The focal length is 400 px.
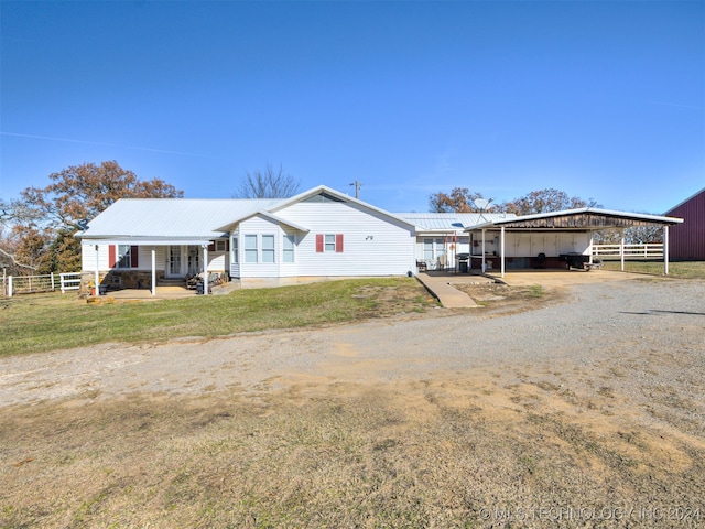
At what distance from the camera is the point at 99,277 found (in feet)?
70.5

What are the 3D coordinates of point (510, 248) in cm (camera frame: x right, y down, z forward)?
(903, -91, 2298)

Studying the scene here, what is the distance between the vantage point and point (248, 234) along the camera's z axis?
18828 mm

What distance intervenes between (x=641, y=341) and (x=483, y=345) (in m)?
2.48

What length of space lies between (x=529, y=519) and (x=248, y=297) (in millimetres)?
13873

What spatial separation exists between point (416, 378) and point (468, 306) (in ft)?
20.9

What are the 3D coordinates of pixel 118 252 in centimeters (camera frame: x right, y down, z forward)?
(-1257, -62, 2161)

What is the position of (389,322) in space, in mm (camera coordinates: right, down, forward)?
(865, 1355, 9430)

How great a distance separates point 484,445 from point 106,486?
9.05 feet

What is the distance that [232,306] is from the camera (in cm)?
1292

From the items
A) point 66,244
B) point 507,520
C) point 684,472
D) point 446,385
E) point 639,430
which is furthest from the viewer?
point 66,244

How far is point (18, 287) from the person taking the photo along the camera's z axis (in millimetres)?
22922

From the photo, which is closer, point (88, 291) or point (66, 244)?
point (88, 291)

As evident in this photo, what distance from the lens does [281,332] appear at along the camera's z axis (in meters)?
8.73

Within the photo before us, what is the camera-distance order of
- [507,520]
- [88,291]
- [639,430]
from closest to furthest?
[507,520] < [639,430] < [88,291]

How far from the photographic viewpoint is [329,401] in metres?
4.32

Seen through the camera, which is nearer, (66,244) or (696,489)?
(696,489)

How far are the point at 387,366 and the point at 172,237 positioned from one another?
18024mm

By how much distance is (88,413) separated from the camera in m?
4.32

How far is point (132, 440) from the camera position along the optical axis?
3.54 meters

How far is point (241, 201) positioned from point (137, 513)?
2501cm

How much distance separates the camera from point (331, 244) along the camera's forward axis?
801 inches

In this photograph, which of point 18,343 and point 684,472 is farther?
point 18,343
